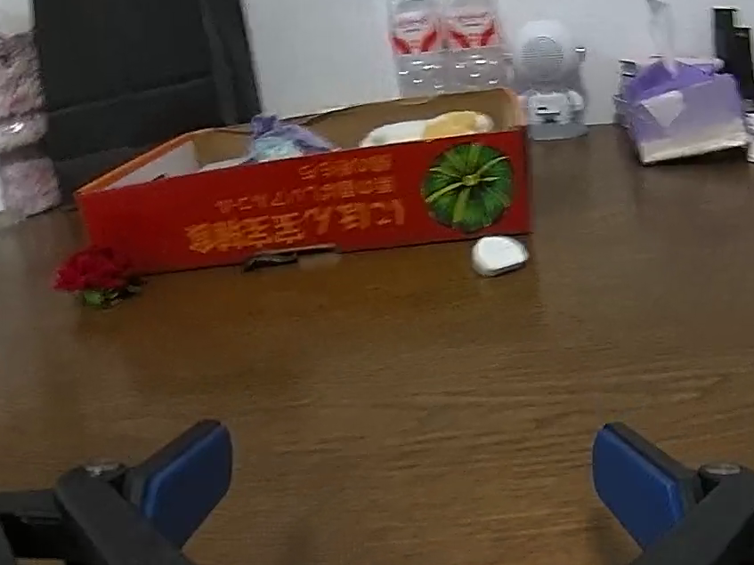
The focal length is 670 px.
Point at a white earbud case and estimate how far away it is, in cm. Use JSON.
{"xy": [500, 254], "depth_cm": 37.3}
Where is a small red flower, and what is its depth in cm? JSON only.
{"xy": [95, 275], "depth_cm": 40.9}
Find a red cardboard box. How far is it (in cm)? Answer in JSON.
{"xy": [305, 216], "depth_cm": 43.4}
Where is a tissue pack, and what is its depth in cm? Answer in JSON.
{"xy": [679, 110], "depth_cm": 51.7}
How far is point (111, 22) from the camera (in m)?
0.660
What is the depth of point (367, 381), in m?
0.289
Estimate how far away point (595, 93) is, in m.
0.747
